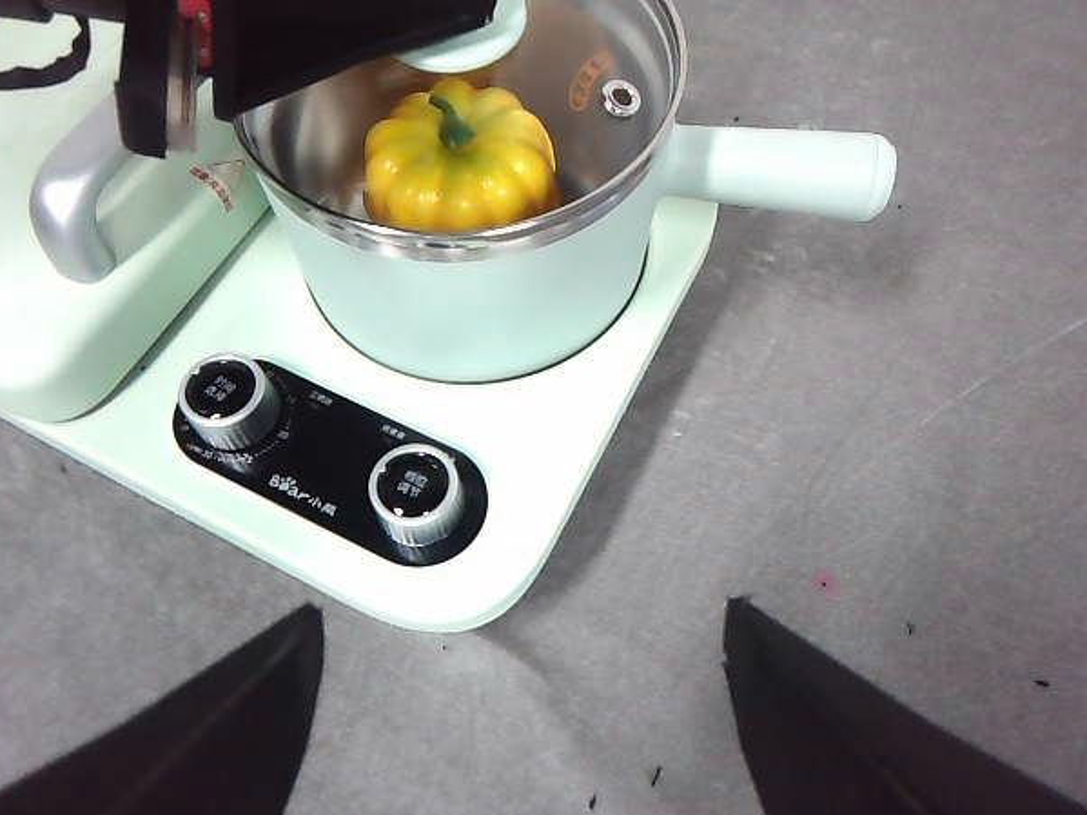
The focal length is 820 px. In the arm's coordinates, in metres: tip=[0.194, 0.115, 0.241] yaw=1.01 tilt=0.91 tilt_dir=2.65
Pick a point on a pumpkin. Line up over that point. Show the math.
Pumpkin: at (458, 160)
Where the gripper would land: (568, 809)
Offset right in the image ≈ -0.035 m
Offset up in the image ≈ 0.219 m
Image right, in the arm's axes = (cos(yaw), sin(yaw)) = (cos(1.01), sin(1.01)) = (0.532, 0.847)
Image up, in the arm's axes = (-sin(yaw), cos(yaw)) = (-0.847, 0.532)
Move = offset right * image right + offset up * image up = -0.035 * (0.532, 0.847) + 0.219 * (-0.847, 0.532) = (-0.204, 0.087) m
Goal = tip + move = (0.194, 0.115) + (-0.204, 0.087) = (-0.010, 0.202) m
Distance to move = sqrt((-0.204)^2 + 0.087^2) = 0.222 m
Lined up to begin with (within 0.02 m)? 0.222 >= 0.02, so no
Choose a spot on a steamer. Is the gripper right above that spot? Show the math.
Steamer: at (470, 289)
Where the gripper would land: (568, 809)
Offset right in the image ≈ -0.026 m
Offset up in the image ≈ 0.147 m
Image right, in the arm's axes = (cos(yaw), sin(yaw)) = (cos(1.01), sin(1.01)) = (0.532, 0.847)
Image up, in the arm's axes = (-sin(yaw), cos(yaw)) = (-0.847, 0.532)
Move = offset right * image right + offset up * image up = -0.026 * (0.532, 0.847) + 0.147 * (-0.847, 0.532) = (-0.138, 0.056) m
Goal = tip + move = (0.194, 0.115) + (-0.138, 0.056) = (0.056, 0.171) m
Distance to move = sqrt((-0.138)^2 + 0.056^2) = 0.149 m
Lined up (within 0.02 m)? 0.149 >= 0.02, so no
